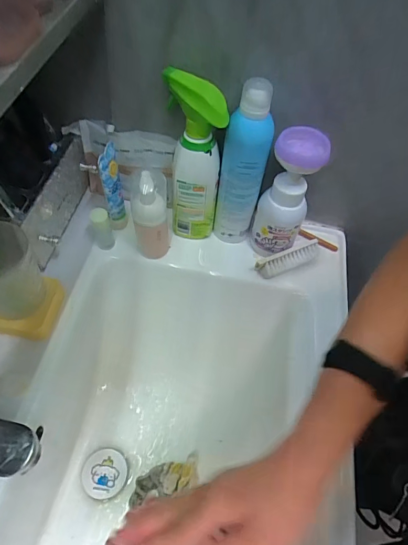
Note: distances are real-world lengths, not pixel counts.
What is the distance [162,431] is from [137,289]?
22.4cm

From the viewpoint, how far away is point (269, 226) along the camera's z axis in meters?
0.521

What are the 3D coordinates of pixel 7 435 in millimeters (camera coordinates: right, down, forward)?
(-154, 127, 290)

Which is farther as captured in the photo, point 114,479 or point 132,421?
point 132,421

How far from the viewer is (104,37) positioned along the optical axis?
0.430 meters

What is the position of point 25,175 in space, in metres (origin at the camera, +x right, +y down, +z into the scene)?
(-0.232, -0.127, 0.483)

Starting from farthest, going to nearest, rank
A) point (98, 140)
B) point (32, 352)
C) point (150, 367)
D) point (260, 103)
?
1. point (150, 367)
2. point (98, 140)
3. point (32, 352)
4. point (260, 103)

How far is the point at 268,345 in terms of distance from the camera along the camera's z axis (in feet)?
1.907

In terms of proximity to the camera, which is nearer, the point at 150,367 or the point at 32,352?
the point at 32,352

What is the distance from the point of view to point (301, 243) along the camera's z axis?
59.6 cm

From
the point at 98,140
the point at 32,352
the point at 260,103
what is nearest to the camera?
the point at 260,103

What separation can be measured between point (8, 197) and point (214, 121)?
27.2 cm

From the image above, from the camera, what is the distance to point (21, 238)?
440mm

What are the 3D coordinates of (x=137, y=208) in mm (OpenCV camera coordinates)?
(-86, -81, 475)

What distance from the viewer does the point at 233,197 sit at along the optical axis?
511mm

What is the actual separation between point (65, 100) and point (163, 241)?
0.230 m

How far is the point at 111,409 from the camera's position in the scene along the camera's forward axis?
23.17 inches

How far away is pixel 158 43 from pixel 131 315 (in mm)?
377

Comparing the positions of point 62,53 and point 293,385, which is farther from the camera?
point 293,385

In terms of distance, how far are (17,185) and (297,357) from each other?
18.29 inches

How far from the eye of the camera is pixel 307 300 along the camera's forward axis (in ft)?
1.807

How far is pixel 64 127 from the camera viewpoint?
1.752 ft

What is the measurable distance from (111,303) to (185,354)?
5.63 inches
